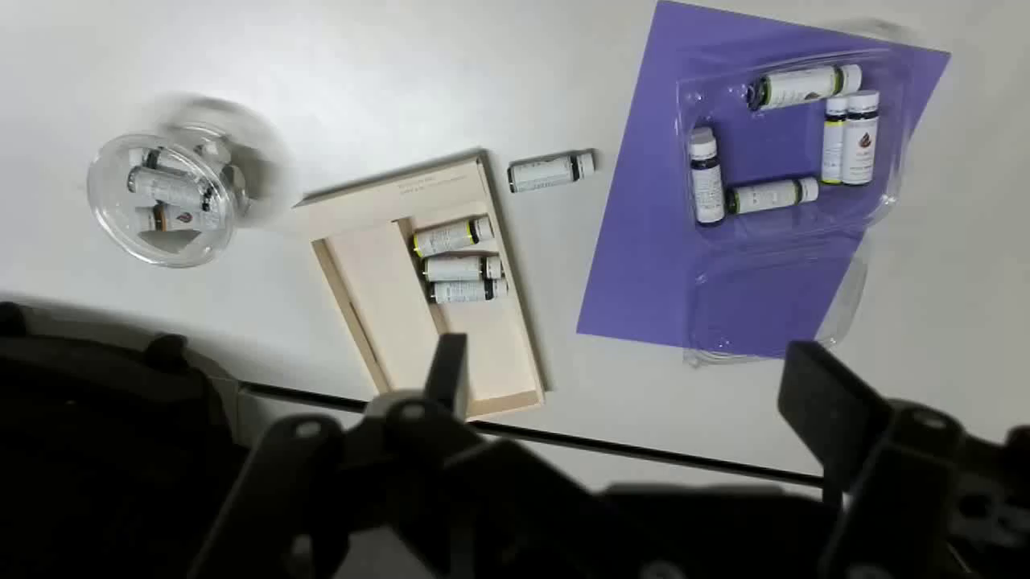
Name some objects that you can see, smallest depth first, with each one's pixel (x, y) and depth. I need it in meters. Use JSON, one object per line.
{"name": "small white labeled bottle", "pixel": [775, 90], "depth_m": 0.487}
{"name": "small white labeled bottle", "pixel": [162, 160], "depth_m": 0.499}
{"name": "small white labeled bottle", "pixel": [172, 188], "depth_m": 0.501}
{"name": "small white labeled bottle", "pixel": [859, 143], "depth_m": 0.503}
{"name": "small white labeled bottle", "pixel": [836, 107], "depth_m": 0.503}
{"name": "clear plastic container", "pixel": [178, 199], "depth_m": 0.506}
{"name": "small white labeled bottle", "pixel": [708, 190], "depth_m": 0.518}
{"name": "small white labeled bottle", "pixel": [162, 217], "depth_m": 0.527}
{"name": "small white labeled bottle", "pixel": [566, 168], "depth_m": 0.533}
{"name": "small white labeled bottle", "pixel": [765, 196], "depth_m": 0.542}
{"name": "small white labeled bottle", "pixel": [454, 236], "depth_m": 0.563}
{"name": "small white labeled bottle", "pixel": [441, 268], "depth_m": 0.580}
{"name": "wooden tray", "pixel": [359, 236], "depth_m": 0.583}
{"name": "small white labeled bottle", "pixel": [464, 291], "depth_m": 0.592}
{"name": "clear plastic container", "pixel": [759, 282], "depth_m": 0.608}
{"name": "purple paper sheet", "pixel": [656, 277], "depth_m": 0.609}

